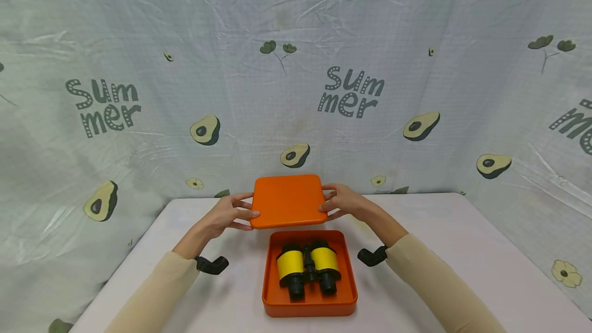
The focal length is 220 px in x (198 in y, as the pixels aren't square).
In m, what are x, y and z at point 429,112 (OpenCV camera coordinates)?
(0.358, -0.164, 0.604)

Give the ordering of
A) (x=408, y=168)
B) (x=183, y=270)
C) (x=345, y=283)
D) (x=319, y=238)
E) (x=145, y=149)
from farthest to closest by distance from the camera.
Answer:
1. (x=408, y=168)
2. (x=145, y=149)
3. (x=319, y=238)
4. (x=345, y=283)
5. (x=183, y=270)

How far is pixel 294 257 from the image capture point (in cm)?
49.8

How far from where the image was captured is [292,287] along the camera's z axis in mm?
449

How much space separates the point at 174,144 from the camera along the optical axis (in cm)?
63.8

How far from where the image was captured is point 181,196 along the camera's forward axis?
0.741m

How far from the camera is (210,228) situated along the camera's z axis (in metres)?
0.439

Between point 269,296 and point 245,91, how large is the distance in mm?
536

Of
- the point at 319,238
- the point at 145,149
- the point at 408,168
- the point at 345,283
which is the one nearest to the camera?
the point at 345,283

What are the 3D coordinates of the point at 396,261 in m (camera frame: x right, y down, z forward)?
(0.170, 0.181, 0.384)

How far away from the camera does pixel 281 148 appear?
0.673 metres

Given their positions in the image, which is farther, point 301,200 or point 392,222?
point 301,200

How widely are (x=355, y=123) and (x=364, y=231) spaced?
0.331 m

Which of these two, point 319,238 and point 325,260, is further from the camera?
point 319,238

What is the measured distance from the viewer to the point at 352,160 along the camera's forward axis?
688mm

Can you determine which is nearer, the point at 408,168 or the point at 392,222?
the point at 392,222

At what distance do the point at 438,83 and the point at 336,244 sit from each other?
0.515m

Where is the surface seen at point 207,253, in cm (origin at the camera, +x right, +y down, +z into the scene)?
(-22.6, 23.7, 55.0)

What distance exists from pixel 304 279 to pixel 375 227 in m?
0.190

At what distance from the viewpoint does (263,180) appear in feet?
1.989

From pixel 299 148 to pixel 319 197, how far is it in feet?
0.619

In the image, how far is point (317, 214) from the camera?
0.524 meters

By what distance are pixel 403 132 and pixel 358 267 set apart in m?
0.426
